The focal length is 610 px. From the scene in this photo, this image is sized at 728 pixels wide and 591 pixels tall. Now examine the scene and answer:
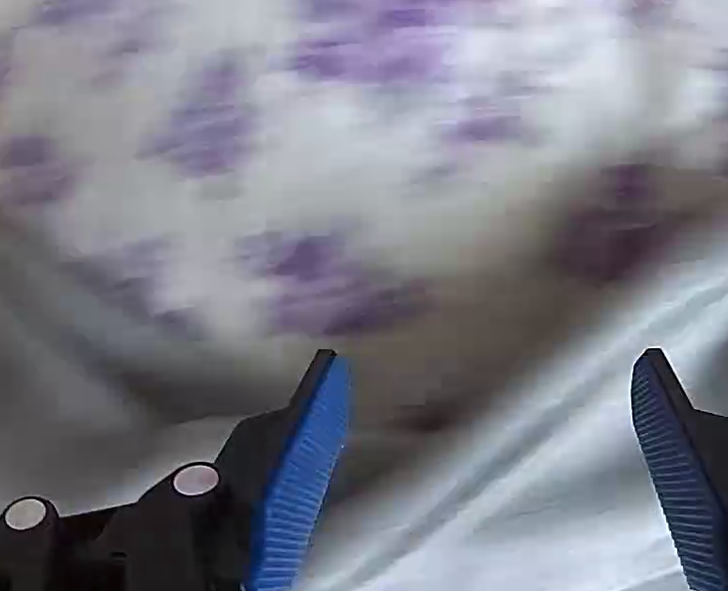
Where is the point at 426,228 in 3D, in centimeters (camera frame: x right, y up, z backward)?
(2.2, 2.4, -21.8)

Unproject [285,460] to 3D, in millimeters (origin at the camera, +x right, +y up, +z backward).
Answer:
(-12, -23, -85)

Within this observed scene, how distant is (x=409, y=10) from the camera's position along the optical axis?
215mm

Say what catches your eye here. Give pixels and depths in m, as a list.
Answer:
- grey pants [490, 575]: 0.203 m

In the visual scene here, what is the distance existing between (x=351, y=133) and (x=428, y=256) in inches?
2.14

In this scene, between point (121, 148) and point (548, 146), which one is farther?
point (121, 148)

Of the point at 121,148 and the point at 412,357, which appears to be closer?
the point at 412,357

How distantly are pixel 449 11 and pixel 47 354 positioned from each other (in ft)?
0.80

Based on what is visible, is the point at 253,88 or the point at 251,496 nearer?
the point at 251,496

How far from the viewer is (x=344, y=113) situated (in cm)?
22.4

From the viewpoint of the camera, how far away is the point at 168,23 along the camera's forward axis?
24.8 centimetres

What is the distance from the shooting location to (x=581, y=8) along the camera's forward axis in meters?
0.20

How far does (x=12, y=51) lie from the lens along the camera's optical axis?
281 mm

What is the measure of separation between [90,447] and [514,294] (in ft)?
0.68

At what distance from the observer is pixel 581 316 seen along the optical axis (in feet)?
0.65

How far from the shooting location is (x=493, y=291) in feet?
0.70

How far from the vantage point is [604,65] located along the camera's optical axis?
196 mm

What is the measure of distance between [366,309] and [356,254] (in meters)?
0.02
